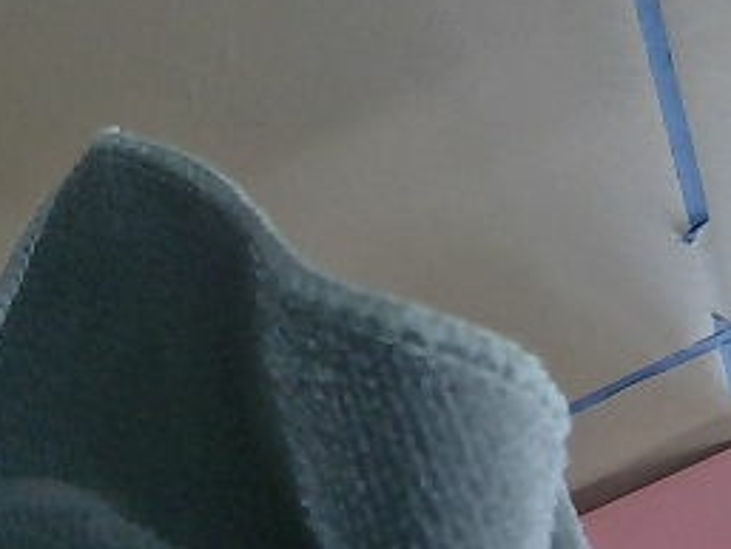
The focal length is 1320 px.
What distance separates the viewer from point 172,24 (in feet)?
1.583

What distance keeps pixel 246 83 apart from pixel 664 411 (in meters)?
0.331

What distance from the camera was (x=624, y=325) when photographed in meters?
0.666

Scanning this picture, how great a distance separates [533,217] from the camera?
600 mm

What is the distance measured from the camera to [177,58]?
49.3cm

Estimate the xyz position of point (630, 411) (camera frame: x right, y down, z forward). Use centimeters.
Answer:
(14.0, 7.2, 71.4)

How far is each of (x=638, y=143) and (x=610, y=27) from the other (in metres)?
0.068

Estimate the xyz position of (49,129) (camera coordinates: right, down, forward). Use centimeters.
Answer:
(-12.0, -5.5, 49.7)

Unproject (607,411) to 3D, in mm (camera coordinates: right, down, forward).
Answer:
(127, 71, 708)

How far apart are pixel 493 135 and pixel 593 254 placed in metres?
0.098

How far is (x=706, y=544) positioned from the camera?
0.714 metres

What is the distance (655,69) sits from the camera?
564 mm

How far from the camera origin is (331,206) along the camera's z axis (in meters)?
0.562

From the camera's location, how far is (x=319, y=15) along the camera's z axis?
49.8cm

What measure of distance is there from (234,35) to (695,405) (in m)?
0.362

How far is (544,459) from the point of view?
148 mm
